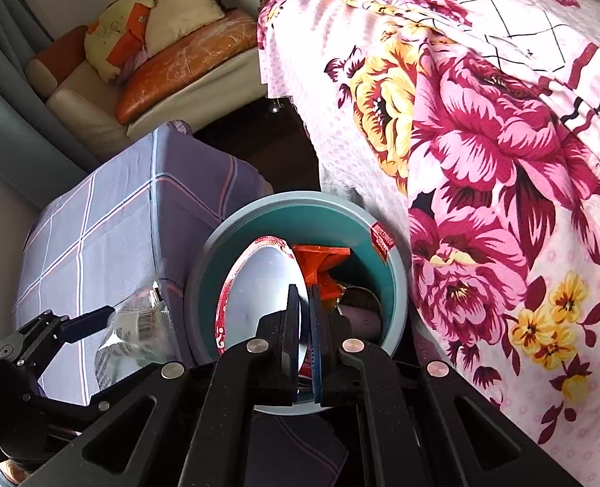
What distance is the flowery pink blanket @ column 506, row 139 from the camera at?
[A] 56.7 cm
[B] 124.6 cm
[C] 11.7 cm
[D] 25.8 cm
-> C
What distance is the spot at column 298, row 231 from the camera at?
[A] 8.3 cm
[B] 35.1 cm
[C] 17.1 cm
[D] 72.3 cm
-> B
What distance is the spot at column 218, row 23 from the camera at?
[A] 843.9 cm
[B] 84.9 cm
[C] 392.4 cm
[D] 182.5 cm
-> B
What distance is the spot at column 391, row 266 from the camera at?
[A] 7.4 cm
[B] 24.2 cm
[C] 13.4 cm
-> B
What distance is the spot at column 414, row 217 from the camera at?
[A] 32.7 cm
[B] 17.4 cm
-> B
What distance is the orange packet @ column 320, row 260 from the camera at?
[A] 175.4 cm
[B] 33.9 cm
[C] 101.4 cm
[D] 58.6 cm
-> B
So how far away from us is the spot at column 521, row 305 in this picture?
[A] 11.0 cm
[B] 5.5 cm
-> A
